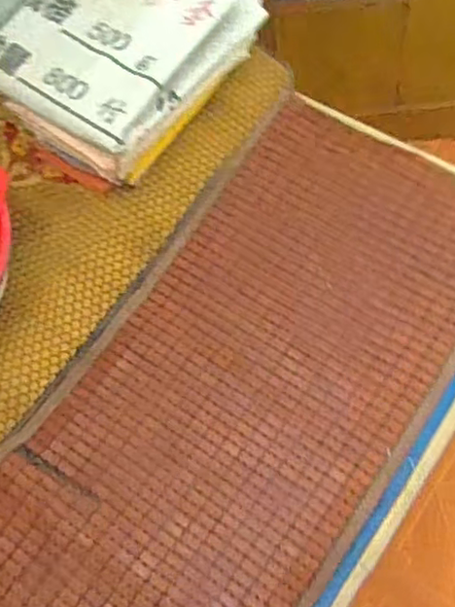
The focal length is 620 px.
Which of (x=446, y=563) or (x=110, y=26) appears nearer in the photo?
(x=110, y=26)

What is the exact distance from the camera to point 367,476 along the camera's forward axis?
797mm

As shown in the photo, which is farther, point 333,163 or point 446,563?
point 446,563

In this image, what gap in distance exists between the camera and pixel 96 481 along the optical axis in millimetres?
870

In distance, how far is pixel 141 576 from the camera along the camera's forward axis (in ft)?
2.611

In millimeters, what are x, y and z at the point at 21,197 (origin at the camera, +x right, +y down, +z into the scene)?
(-328, -164, 1086)

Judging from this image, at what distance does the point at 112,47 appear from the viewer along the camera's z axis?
3.234 ft

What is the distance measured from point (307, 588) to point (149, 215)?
2.003 ft

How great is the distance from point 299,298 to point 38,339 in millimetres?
396

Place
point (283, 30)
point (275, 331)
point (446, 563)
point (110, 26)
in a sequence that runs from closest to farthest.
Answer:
point (275, 331) → point (110, 26) → point (446, 563) → point (283, 30)

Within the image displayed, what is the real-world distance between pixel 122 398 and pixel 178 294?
0.180 m

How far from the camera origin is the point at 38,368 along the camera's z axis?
3.118ft

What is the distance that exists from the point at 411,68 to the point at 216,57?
77.3cm

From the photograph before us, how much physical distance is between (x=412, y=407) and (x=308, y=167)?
0.424 m

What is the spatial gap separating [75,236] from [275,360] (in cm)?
38.1

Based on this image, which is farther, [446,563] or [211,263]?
[446,563]

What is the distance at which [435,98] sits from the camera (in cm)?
163.2

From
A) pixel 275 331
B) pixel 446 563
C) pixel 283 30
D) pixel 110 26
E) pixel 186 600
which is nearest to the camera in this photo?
pixel 186 600

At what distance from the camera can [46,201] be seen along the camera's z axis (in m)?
1.073

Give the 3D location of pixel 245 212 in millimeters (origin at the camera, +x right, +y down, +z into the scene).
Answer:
(34, -140, 1015)

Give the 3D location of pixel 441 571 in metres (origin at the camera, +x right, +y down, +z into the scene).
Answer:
(0.486, 0.608, 1.293)

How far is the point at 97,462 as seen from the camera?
882mm

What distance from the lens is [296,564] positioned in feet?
2.497
